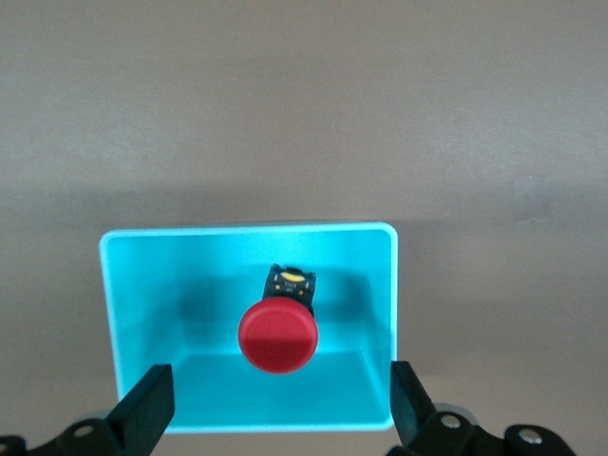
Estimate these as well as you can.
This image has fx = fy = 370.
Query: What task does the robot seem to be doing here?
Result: It seems to be reaching toward a blue bin with a red round-topped object in it, perhaps to press or pick up that object.
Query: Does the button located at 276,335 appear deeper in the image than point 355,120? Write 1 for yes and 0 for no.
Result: 0
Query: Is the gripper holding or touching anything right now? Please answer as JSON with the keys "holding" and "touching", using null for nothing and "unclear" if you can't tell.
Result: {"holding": null, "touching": "unclear"}
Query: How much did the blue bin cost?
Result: I can't tell the bin's price from a photo.
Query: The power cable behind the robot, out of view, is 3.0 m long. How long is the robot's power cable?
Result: The power cable is 3.0 m long.
